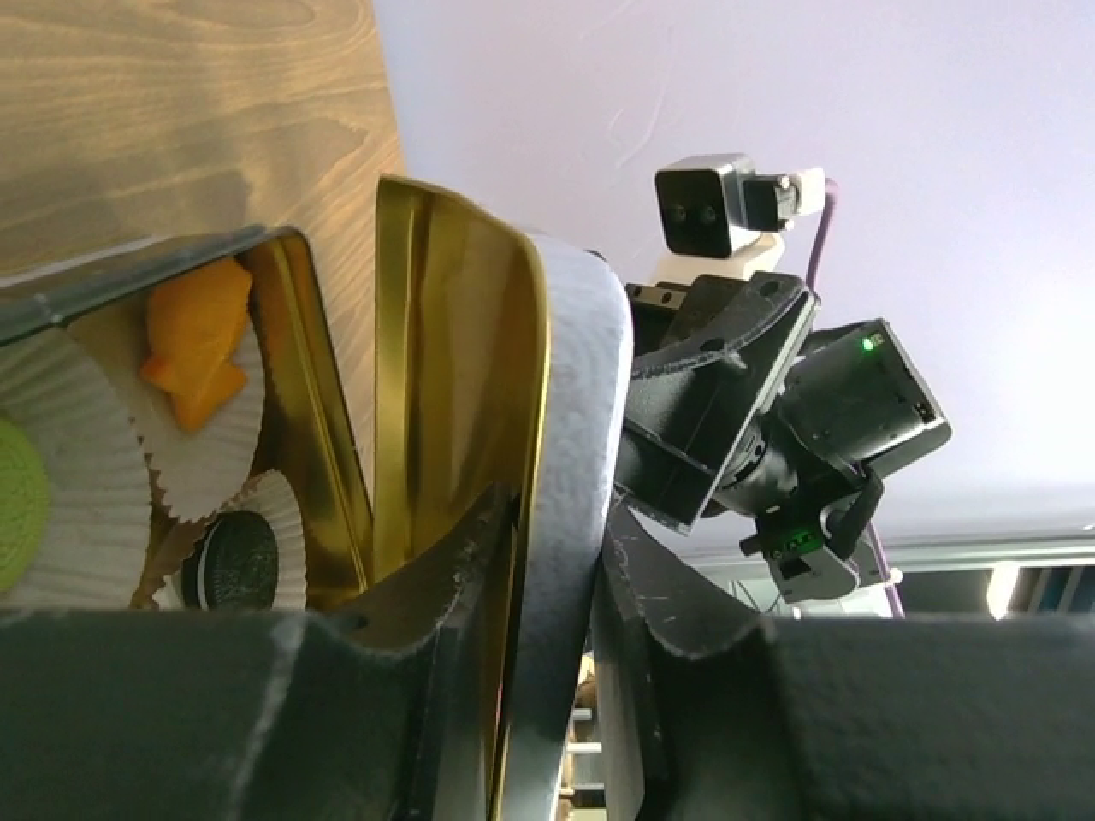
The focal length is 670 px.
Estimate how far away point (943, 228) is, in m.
0.603
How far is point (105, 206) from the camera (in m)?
0.212
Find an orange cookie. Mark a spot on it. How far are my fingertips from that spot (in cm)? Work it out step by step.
Where the fingertips would meet: at (544, 484), depth ≈ 14.9 cm
Orange cookie: at (197, 342), depth ≈ 21.3 cm
Forward = object depth - fingertip depth = 21.3 - 14.9 = 6.4 cm
Right of the fingertips ≈ -11.2 cm
Down from the fingertips ≈ -3.7 cm
Distance = √(forward² + right² + down²) = √(6.4² + (-11.2)² + (-3.7)²) = 13.4 cm
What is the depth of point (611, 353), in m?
0.103
